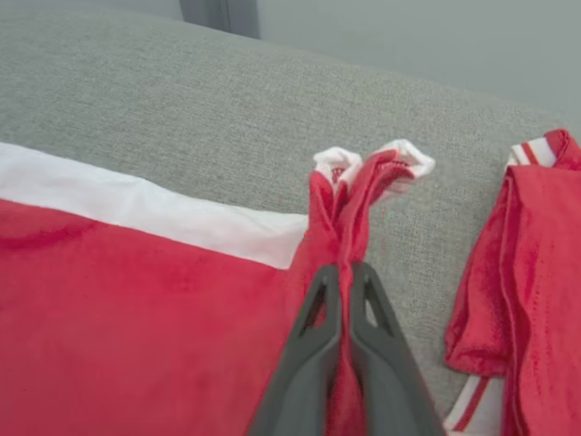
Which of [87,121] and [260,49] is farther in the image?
[260,49]

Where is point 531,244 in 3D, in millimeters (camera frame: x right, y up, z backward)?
(102, -11, -163)

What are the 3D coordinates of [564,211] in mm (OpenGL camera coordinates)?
(122, 3, -170)

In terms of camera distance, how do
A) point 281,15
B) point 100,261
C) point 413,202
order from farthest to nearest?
point 281,15 → point 413,202 → point 100,261

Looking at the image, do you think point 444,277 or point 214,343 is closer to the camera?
point 214,343

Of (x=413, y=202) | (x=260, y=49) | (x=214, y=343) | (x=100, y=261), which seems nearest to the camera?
(x=214, y=343)

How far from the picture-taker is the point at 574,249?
160mm

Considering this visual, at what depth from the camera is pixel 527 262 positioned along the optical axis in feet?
0.520

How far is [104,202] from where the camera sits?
0.590 feet

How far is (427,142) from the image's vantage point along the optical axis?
0.777 ft

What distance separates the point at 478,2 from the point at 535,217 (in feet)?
1.390

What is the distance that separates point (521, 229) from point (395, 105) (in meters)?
0.123

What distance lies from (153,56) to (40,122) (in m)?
0.081

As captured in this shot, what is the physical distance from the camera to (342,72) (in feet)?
0.910

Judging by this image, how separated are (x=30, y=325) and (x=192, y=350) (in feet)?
0.194

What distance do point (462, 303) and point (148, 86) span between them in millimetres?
210

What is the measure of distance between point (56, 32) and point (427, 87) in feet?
0.806

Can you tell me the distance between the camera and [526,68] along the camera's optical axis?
52.4cm

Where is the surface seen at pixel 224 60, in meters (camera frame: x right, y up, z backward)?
(-0.042, 0.101, -0.274)

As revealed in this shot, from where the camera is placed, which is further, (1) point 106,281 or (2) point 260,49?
(2) point 260,49

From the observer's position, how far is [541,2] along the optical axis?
456mm

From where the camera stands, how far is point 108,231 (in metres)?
0.172

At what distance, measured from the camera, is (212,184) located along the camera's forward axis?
0.683 feet
